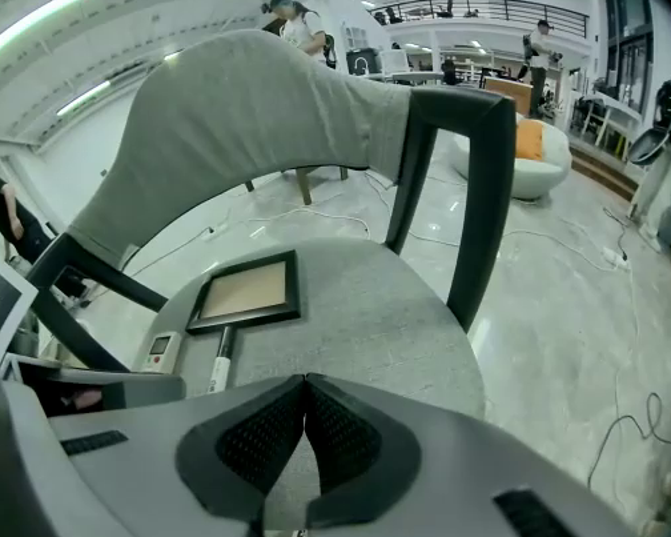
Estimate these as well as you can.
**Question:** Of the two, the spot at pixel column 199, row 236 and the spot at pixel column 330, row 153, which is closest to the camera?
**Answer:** the spot at pixel column 330, row 153

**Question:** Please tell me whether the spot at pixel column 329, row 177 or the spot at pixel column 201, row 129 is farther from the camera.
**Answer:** the spot at pixel column 329, row 177

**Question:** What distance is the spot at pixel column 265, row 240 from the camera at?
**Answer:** about 110.8cm

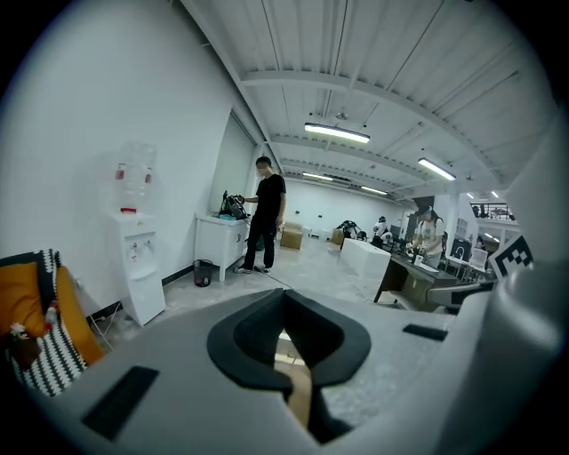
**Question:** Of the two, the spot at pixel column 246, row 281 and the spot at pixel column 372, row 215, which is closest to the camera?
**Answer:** the spot at pixel column 246, row 281

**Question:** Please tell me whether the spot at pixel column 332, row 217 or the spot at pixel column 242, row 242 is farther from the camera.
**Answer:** the spot at pixel column 332, row 217

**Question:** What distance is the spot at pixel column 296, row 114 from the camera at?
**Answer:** about 214.4cm

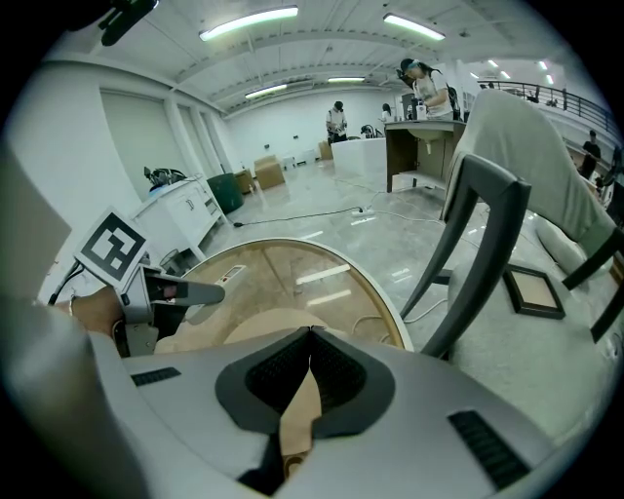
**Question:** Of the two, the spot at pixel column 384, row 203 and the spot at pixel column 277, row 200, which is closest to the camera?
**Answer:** the spot at pixel column 384, row 203

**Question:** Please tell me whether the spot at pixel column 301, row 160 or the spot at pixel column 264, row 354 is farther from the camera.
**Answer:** the spot at pixel column 301, row 160

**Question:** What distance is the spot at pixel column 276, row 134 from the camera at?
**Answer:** about 425.0cm

